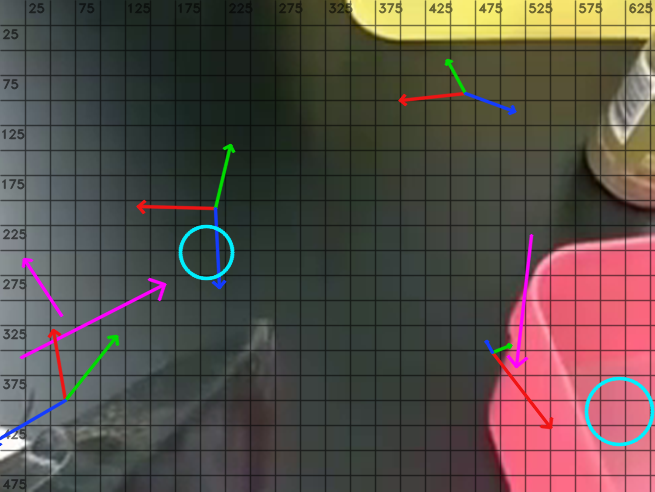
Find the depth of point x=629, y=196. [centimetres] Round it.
33
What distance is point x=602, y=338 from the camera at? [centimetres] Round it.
27
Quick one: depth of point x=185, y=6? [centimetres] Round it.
36
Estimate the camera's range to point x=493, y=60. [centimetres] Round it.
37
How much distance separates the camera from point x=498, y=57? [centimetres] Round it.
37
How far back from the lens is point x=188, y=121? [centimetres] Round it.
32
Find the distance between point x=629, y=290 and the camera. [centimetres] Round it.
25
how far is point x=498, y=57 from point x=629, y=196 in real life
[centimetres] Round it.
9
